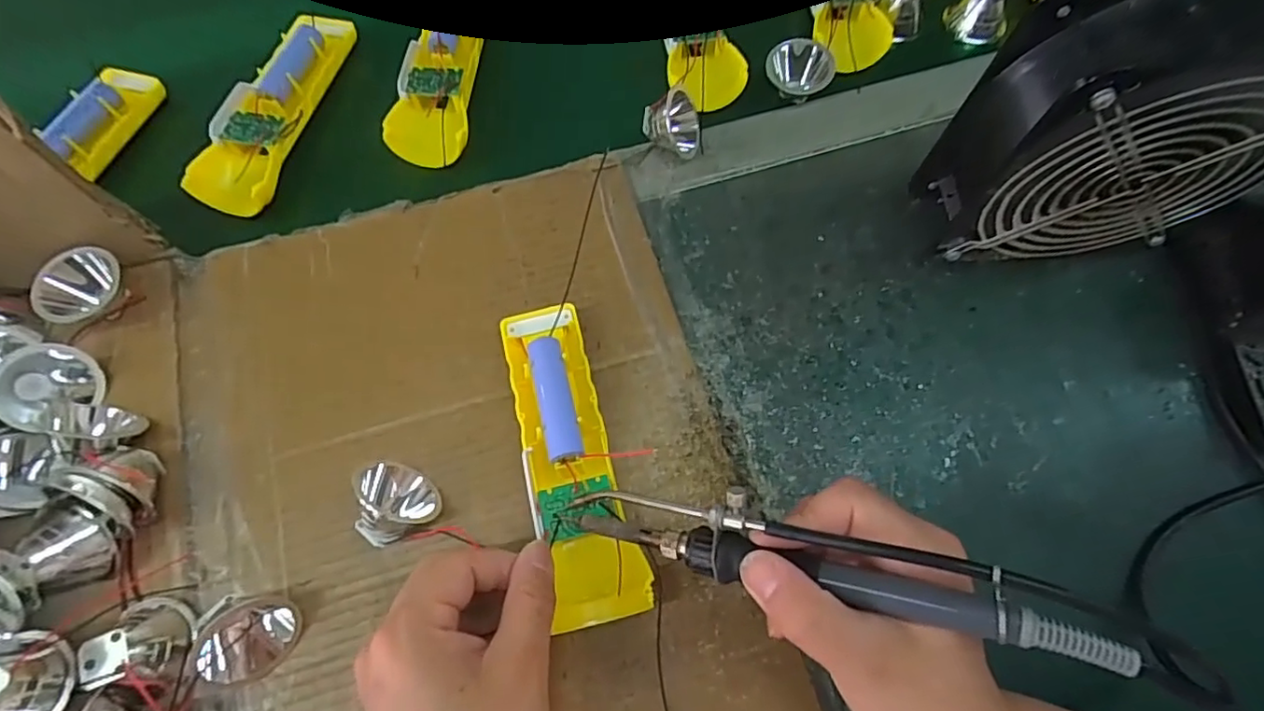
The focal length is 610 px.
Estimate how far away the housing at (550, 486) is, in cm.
30.2
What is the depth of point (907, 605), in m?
0.212
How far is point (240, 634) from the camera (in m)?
0.260
